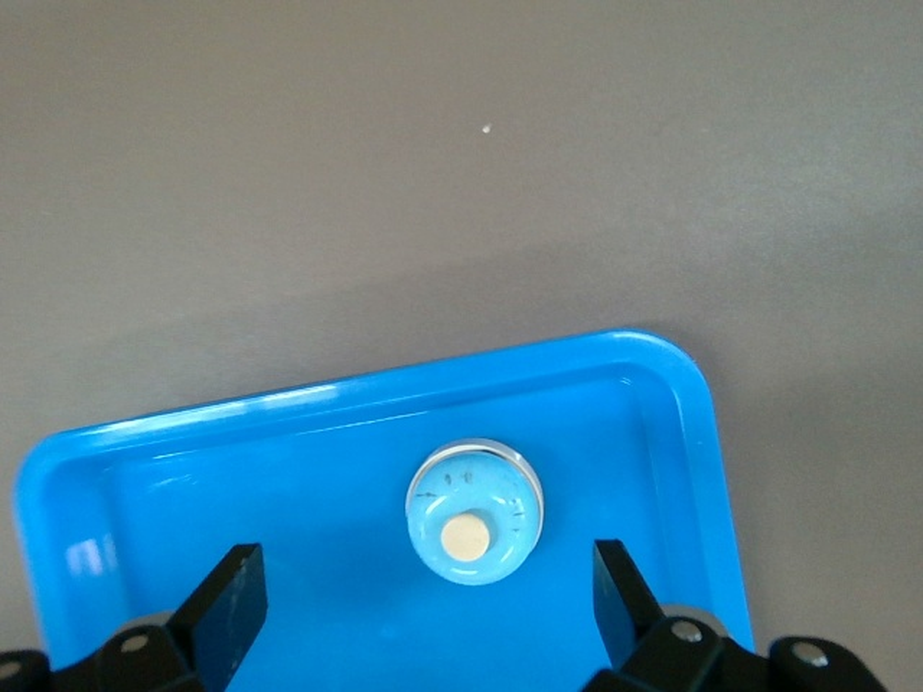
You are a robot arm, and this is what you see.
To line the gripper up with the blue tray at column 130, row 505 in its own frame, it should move 16.8cm to the left and 4.0cm down.
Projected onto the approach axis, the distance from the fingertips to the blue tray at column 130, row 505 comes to 13.2cm.
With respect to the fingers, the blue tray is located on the left.
